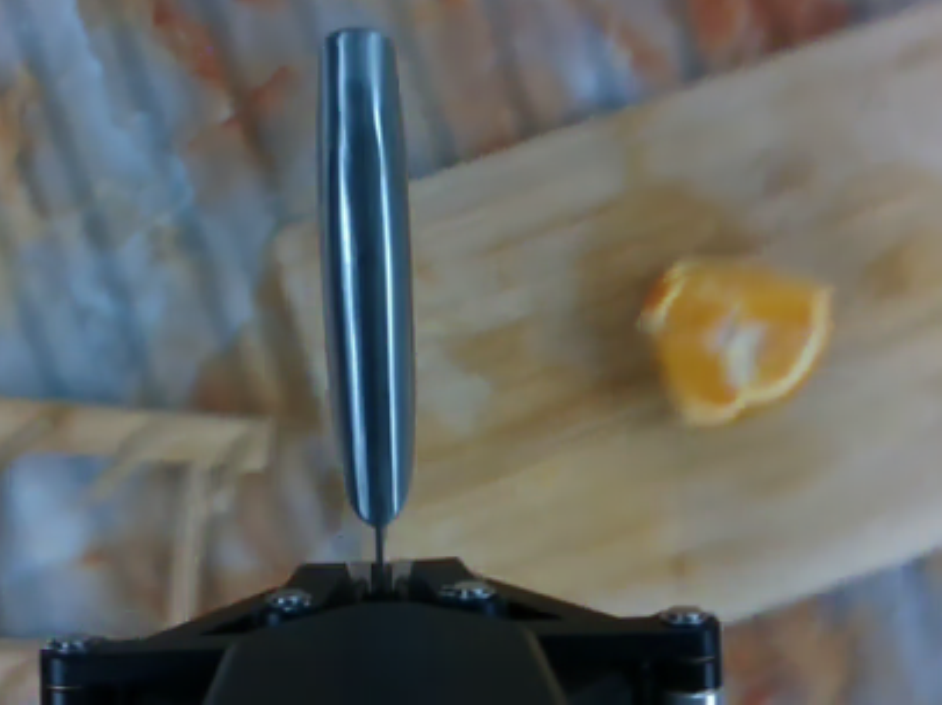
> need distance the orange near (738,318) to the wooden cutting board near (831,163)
about 9 centimetres
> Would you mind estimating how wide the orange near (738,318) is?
about 8 centimetres
